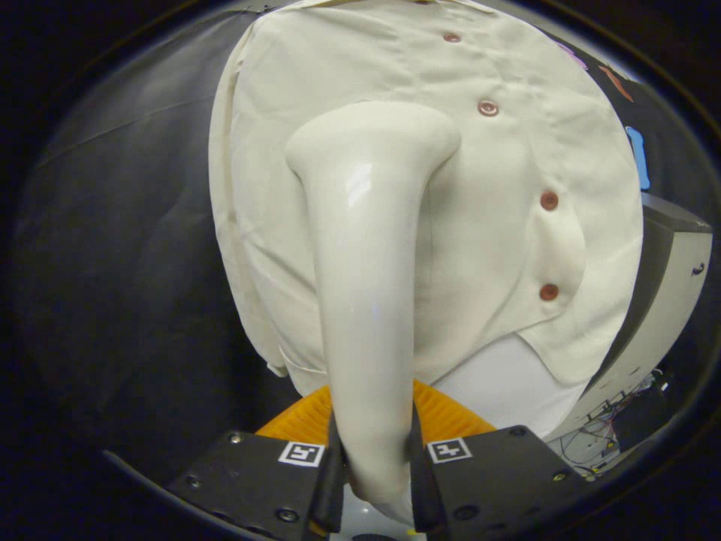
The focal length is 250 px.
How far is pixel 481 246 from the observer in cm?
14.5

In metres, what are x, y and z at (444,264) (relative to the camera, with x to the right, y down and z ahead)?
(0.055, -0.005, 0.154)

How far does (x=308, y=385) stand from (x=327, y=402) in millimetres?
114

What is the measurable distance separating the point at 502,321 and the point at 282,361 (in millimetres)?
213

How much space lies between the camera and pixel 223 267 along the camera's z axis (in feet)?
0.99

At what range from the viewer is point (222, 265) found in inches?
11.91

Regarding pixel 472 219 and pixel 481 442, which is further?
pixel 472 219

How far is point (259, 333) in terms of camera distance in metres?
0.22

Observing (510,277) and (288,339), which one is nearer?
(510,277)

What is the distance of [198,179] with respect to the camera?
26.8 centimetres

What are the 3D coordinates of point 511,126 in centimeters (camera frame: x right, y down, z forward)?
(9.8, -11.4, 11.5)

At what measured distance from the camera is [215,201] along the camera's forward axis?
17.5cm

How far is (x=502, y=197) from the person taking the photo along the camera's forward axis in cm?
13.2

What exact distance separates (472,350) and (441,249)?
0.10 meters

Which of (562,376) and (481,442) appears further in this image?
(562,376)

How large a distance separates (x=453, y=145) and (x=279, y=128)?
0.381 feet

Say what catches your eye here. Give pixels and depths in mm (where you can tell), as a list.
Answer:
- cream button-up shirt [530, 151]: 119 mm
- cream garment steamer [365, 270]

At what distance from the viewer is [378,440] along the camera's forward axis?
82mm
